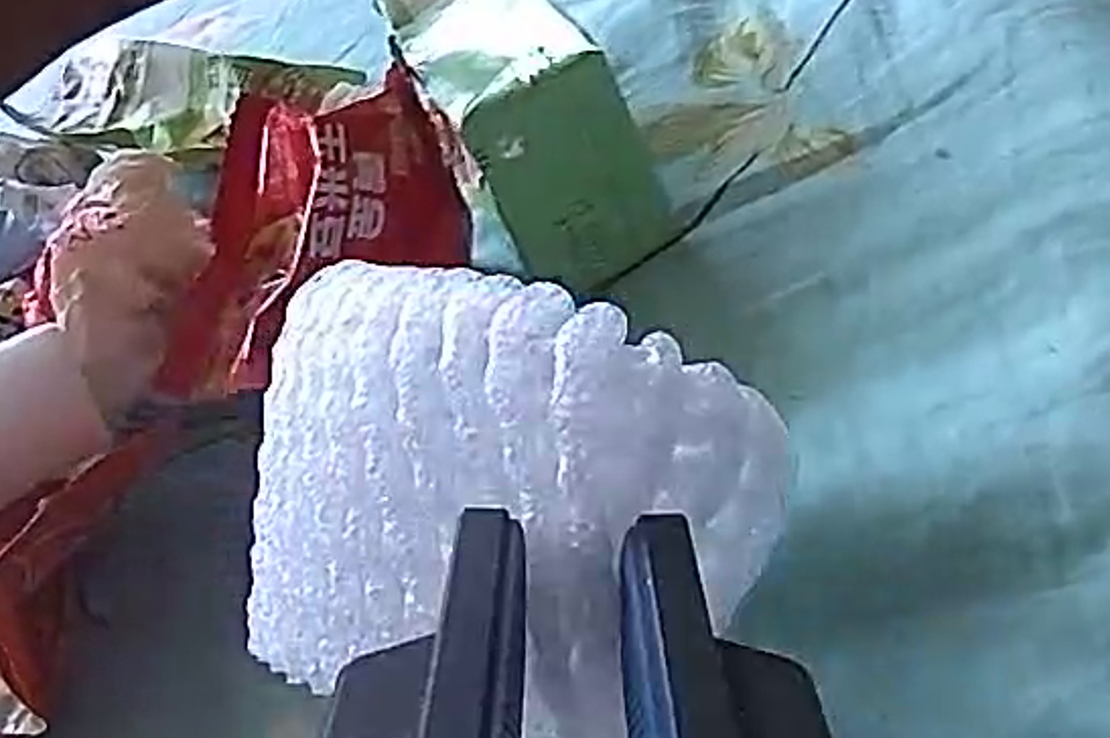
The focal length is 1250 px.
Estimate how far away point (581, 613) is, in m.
0.12
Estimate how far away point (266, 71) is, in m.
0.34
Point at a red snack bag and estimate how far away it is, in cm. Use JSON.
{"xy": [354, 181], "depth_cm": 24.3}
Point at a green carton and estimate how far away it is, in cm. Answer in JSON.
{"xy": [534, 118], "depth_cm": 23.8}
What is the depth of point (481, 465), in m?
0.14
